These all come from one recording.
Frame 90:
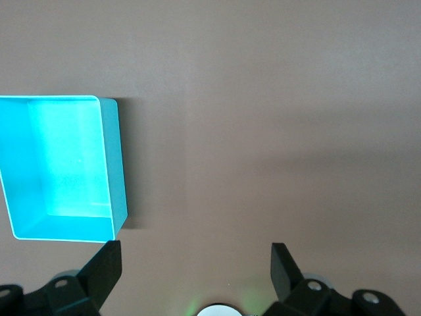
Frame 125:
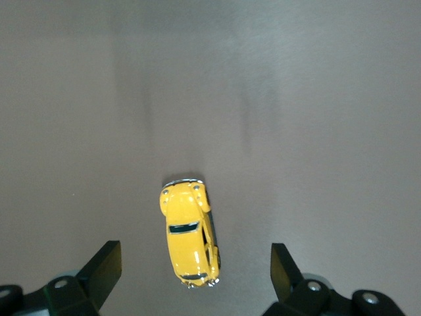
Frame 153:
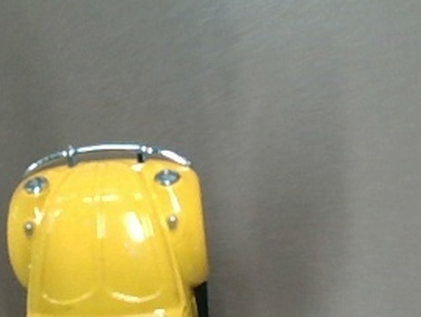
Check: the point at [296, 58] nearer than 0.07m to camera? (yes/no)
No
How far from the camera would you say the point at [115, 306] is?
0.128m
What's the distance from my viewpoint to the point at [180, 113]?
0.165m
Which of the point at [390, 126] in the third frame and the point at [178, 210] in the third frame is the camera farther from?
The point at [390, 126] in the third frame
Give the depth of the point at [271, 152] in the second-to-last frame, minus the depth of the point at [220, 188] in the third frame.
0.085m
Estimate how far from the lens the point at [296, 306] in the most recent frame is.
0.167m
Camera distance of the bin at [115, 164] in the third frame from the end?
0.575m
